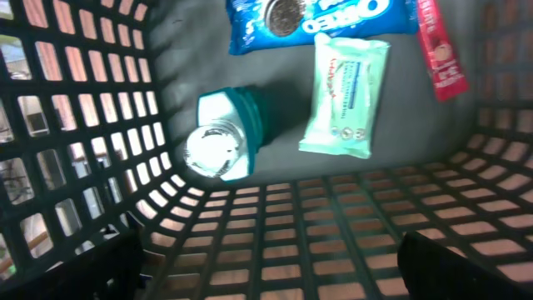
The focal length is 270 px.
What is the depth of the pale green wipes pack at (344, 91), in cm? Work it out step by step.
Actual size ~ 12.6 cm
Endpoints: (335, 154), (353, 38)
Apparent size = sqrt((353 - 335)**2 + (154 - 38)**2) = 117 px
Distance = focal length * actual size / apparent size = 270 * 12.6 / 117 = 29.1 cm
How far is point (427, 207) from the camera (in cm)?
24.2
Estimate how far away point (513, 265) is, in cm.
17.1
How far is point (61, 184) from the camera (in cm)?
18.0
